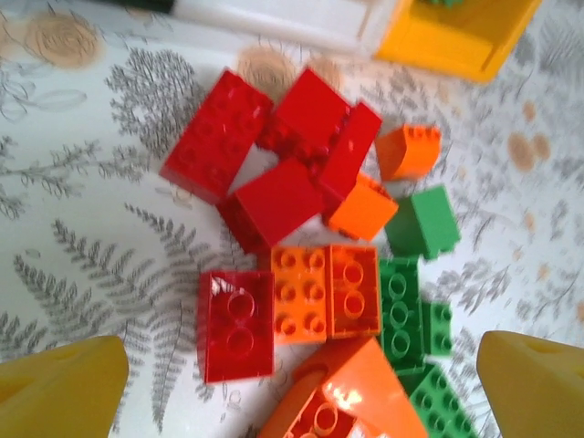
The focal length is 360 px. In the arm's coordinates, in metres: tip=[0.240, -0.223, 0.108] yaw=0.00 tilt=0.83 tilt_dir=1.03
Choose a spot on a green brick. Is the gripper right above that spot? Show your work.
Green brick: pixel (422, 228)
Going straight down, the gripper lands at: (220, 333)
Error right in the picture ≈ 0.118 m
Error up in the picture ≈ 0.055 m
Picture right, in the arm's axes = (cos(yaw), sin(yaw)) = (cos(0.00), sin(0.00)) = (1.000, 0.000)
Picture up, in the arm's axes = (-sin(yaw), cos(yaw)) = (0.000, 1.000)
Move = error right · picture right + error up · picture up = 0.118 · (1.000, 0.000) + 0.055 · (0.000, 1.000) = (0.118, 0.055) m
New position = tip + move = (0.240, -0.223) + (0.118, 0.055) = (0.358, -0.168) m
Distance to move = √(0.118² + 0.055²) = 0.130 m
Lined up (within 0.02 m)? 0.130 ≥ 0.02, so no
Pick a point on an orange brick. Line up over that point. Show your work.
Orange brick: pixel (408, 151)
Going straight down, the gripper lands at: (220, 333)
Error right in the picture ≈ 0.114 m
Error up in the picture ≈ 0.105 m
Picture right, in the arm's axes = (cos(yaw), sin(yaw)) = (cos(0.00), sin(0.00)) = (1.000, 0.000)
Picture up, in the arm's axes = (-sin(yaw), cos(yaw)) = (0.000, 1.000)
Move = error right · picture right + error up · picture up = 0.114 · (1.000, 0.000) + 0.105 · (0.000, 1.000) = (0.114, 0.105) m
New position = tip + move = (0.240, -0.223) + (0.114, 0.105) = (0.354, -0.118) m
Distance to move = √(0.114² + 0.105²) = 0.155 m
Already lined up (within 0.02 m)? 0.155 ≥ 0.02, so no
